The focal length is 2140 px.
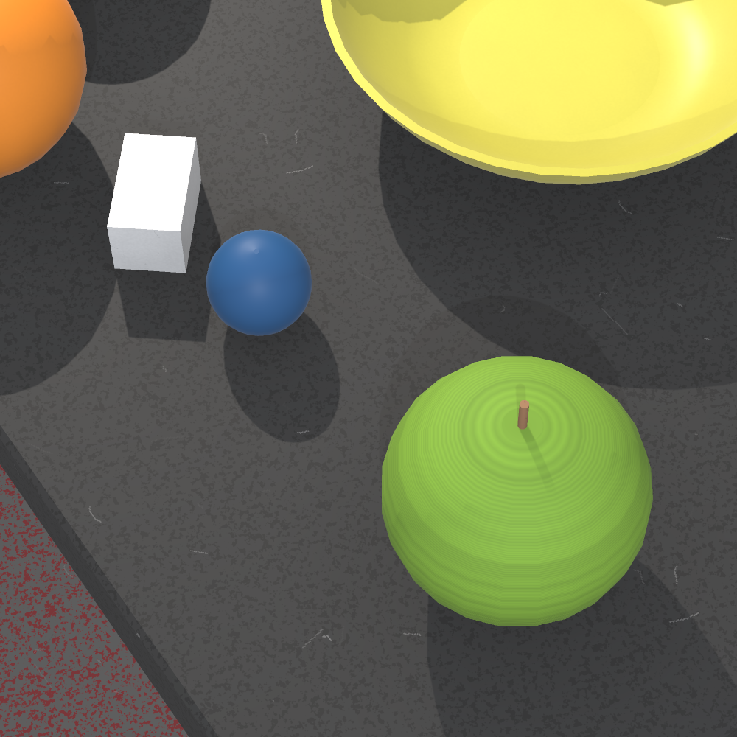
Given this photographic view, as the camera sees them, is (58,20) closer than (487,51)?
Yes

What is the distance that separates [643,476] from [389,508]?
0.068m

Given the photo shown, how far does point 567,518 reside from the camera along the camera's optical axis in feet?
1.796

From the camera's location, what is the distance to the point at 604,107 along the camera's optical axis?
0.693 meters

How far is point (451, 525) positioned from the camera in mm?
551

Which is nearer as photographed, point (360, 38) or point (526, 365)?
point (526, 365)

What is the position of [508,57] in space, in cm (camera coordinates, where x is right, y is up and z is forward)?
(4.6, 10.2, 70.5)

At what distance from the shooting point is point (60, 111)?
65.5cm

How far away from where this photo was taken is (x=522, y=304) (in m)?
0.656

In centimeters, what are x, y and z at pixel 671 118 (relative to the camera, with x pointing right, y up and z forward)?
(9.7, 8.0, 68.9)

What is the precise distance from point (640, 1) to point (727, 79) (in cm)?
5.0

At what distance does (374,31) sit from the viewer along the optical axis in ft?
2.273

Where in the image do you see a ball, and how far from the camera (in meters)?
(259, 282), 0.626 meters

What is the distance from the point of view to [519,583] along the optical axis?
552mm

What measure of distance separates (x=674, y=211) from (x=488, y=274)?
64 mm

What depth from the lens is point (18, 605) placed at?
1541 mm

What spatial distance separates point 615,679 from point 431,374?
0.365 feet

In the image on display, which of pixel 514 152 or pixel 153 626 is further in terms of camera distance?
pixel 514 152
